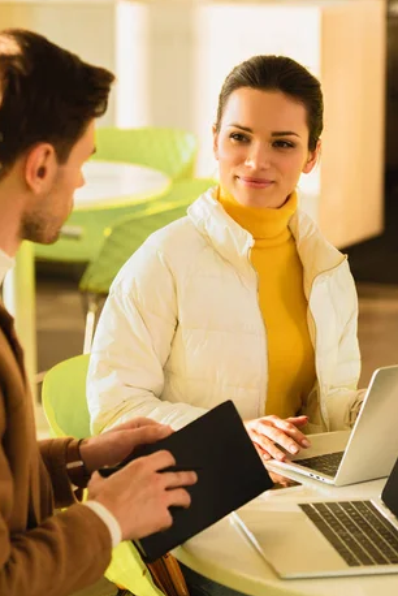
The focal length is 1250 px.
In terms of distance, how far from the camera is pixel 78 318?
229 inches

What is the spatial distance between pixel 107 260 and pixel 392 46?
16.6 ft

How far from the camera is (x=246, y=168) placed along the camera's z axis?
2.31 metres

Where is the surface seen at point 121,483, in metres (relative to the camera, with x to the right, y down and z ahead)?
(-0.10, 0.23, 1.56)

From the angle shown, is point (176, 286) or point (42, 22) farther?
point (42, 22)

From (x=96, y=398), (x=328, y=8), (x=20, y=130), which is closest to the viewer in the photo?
(x=20, y=130)

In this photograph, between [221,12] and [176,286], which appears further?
[221,12]

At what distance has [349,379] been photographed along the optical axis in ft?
7.75

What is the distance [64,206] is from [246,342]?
2.73 ft

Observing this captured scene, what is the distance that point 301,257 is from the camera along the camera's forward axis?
94.0 inches

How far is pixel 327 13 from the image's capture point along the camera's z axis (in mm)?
6210

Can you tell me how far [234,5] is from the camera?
640 centimetres

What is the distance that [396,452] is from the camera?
1.90 m

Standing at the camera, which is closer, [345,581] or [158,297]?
[345,581]

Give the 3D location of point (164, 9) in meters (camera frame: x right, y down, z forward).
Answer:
(-0.18, -1.52, 6.57)

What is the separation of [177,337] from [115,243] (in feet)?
5.95

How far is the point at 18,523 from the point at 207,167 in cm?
522

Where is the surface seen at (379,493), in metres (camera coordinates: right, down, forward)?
(0.27, 0.30, 1.90)

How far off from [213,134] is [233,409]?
86 centimetres

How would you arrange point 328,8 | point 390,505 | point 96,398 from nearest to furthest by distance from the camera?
point 390,505 → point 96,398 → point 328,8

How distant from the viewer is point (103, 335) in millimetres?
2206

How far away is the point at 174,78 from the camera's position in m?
6.63

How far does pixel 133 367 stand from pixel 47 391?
234mm
